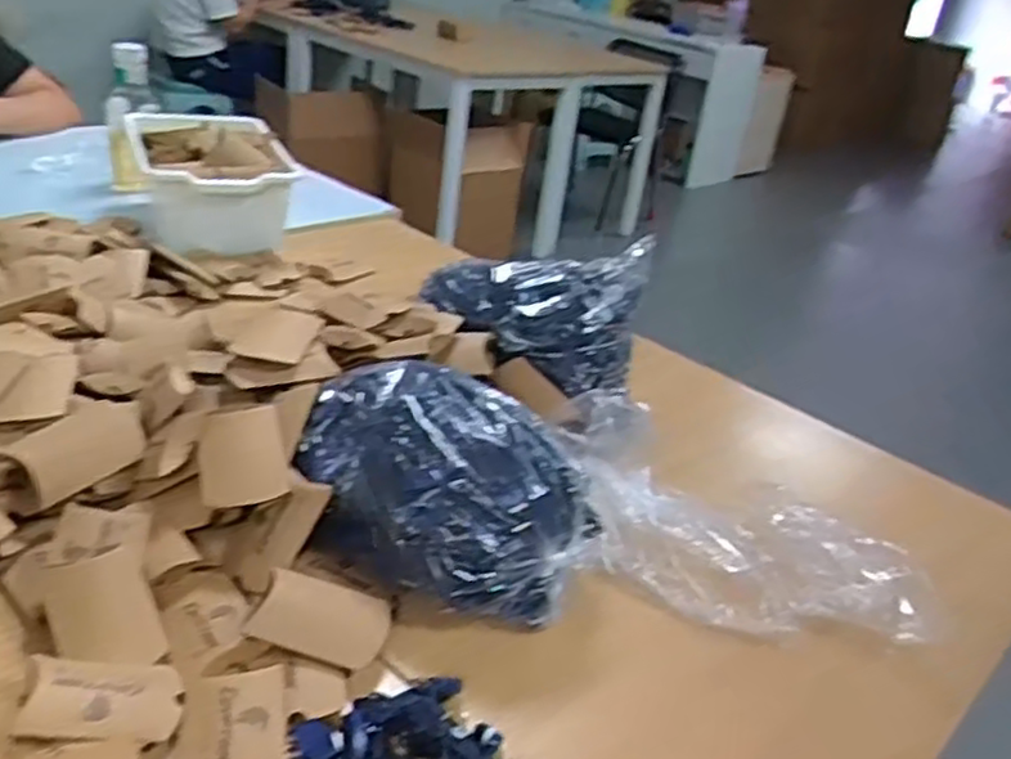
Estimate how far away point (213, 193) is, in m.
1.09
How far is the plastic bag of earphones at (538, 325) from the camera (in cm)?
85.3
